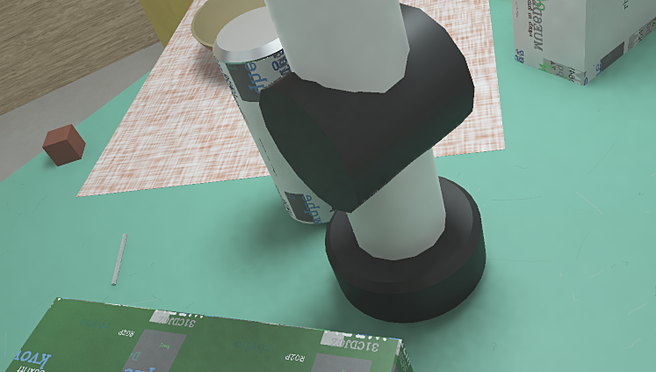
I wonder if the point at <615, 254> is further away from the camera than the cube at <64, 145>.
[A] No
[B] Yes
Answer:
[A] No
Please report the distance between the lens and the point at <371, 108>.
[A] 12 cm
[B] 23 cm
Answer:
[B] 23 cm
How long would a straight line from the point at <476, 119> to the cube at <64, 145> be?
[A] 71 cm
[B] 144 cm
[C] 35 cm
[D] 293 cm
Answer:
[C] 35 cm
